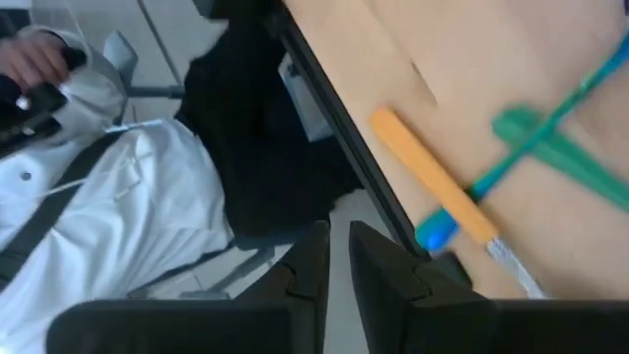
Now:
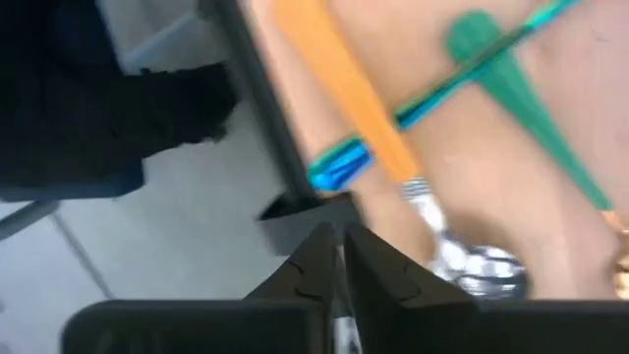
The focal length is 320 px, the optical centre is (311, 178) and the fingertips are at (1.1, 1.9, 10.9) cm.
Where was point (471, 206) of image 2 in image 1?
[562, 267]
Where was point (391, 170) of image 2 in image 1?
[473, 234]
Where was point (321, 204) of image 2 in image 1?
[428, 260]
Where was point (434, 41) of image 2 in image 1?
[491, 131]
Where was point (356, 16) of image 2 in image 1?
[425, 121]
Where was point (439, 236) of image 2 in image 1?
[532, 293]
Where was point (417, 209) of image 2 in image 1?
[507, 268]
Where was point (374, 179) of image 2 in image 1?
[467, 241]
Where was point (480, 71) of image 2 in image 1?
[533, 148]
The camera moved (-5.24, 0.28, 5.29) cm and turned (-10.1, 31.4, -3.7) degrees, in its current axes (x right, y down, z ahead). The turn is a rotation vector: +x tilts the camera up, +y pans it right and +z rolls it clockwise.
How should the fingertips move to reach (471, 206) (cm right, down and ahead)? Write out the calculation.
Match in image 1: (562, 267)
Lens distortion: small
Corrected for the turn = (562, 267) rotated by (10.1, -31.4, 3.7) degrees = (342, 203)
Shift in x = 342 - 471 = -129 px
Pixels from centre = 342 - 311 = 31 px
Depth = (focal length · move right - pixels from centre · move ahead) / shift = (320 · (-5.24) - 31 · 5.29) / (-129) = (-1676.8 - 163.99) / (-129) = -1840.79 / (-129) = 14.3 cm
Right of the camera = (x - centre x) · depth / focal length = (471 - 311) · 14.3 / 320 = 7.2 cm
Down from the camera = (y - centre y) · depth / focal length = (206 - 178) · 14.3 / 320 = 1.3 cm
Offset = (right, down, depth) - fingertips = (7.2, 1.3, 14.3) - (1.1, 1.9, 10.9) = (6.1, -0.6, 3.4) cm
Would closing now pinch that exact spot? no
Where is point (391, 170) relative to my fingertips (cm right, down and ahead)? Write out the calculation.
Match in image 1: (473, 234)
Lens distortion: small
Corrected for the turn = (473, 234) rotated by (10.1, -31.4, 3.7) degrees = (283, 177)
Shift in x = 283 - 391 = -108 px
Pixels from centre = 283 - 311 = -28 px
Depth = (focal length · move right - pixels from centre · move ahead) / shift = (320 · (-5.24) - (-28) · 5.29) / (-108) = (-1676.8 - (-148.12)) / (-108) = -1528.68 / (-108) = 14.2 cm
Right of the camera = (x - centre x) · depth / focal length = (391 - 311) · 14.2 / 320 = 3.5 cm
Down from the camera = (y - centre y) · depth / focal length = (170 - 178) · 14.2 / 320 = -0.4 cm
Offset = (right, down, depth) - fingertips = (3.5, -0.4, 14.2) - (1.1, 1.9, 10.9) = (2.4, -2.3, 3.3) cm
Would closing now pinch that exact spot? no
